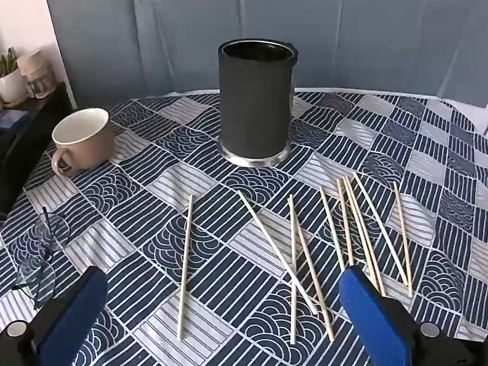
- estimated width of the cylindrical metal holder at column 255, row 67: 9.7 centimetres
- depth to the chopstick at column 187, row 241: 33.3 centimetres
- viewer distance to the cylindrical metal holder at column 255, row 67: 32.3 centimetres
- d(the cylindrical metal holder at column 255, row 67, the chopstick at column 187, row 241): 22.2 centimetres
